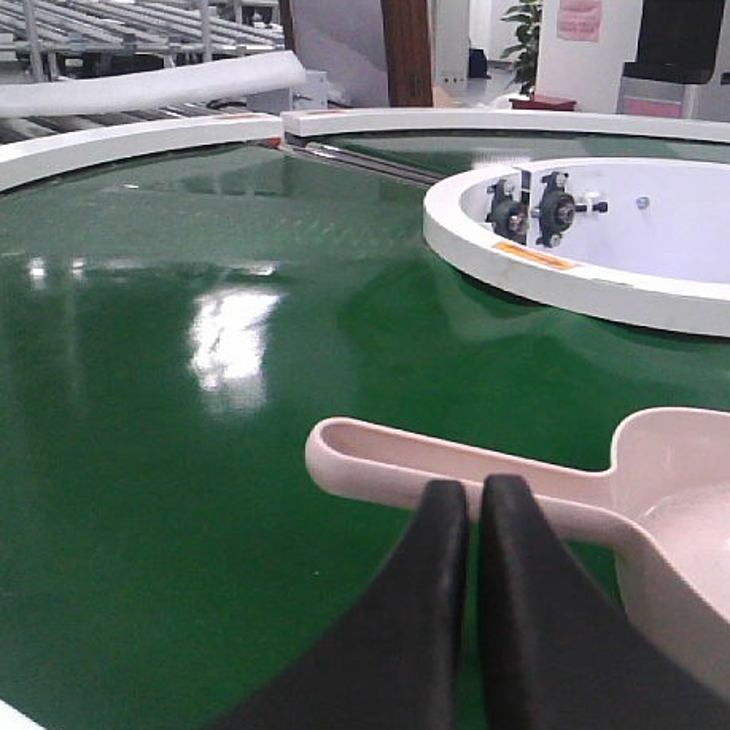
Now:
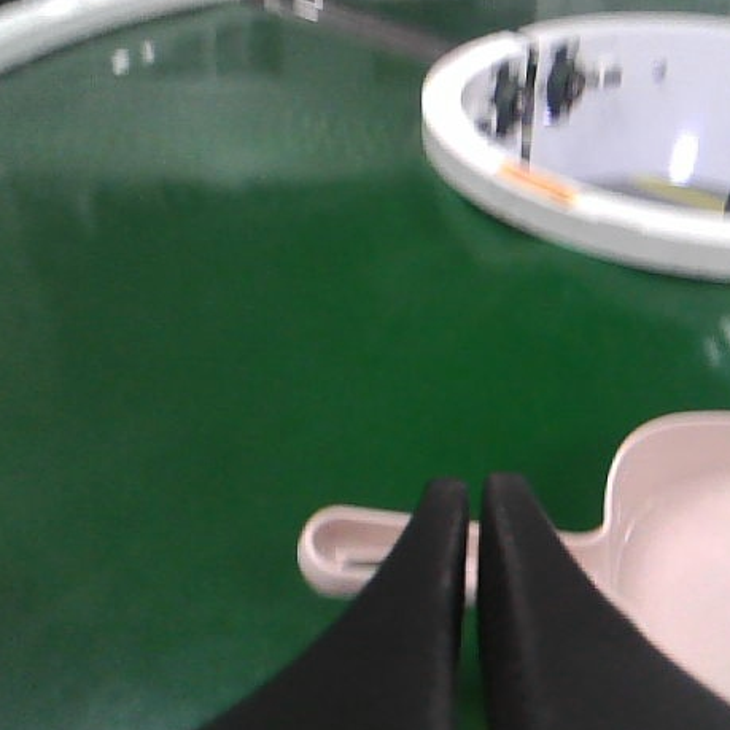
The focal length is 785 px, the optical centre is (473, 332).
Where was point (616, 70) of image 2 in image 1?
[602, 202]
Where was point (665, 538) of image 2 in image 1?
[673, 532]
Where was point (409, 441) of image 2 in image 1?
hidden
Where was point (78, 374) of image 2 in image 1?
[81, 397]
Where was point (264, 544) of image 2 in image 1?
[261, 533]
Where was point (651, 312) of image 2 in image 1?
[647, 361]
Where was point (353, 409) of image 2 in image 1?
hidden
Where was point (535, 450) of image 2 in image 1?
hidden
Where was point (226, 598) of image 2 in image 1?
[219, 576]
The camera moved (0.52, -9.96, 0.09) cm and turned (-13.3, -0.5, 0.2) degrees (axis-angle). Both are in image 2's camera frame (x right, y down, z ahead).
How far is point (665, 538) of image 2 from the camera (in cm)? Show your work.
In image 1: (673, 532)
Lens distortion: small
Corrected for the turn = (673, 532) rotated by (13.3, 0.5, -0.2) degrees = (674, 345)
Parallax in y = 345 - 538 = -193 px
Pixels from centre = 345 - 332 = 13 px
Depth = (focal length * move down - pixels from centre * move ahead) / parallax = (785 * (-9.96) - 13 * 0.09) / (-193) = (-7818.6 - 1.17) / (-193) = -7819.77 / (-193) = 40.5 cm
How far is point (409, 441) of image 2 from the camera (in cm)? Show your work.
In image 1: hidden, so can't triangulate
Estimated depth: about 45.8 cm
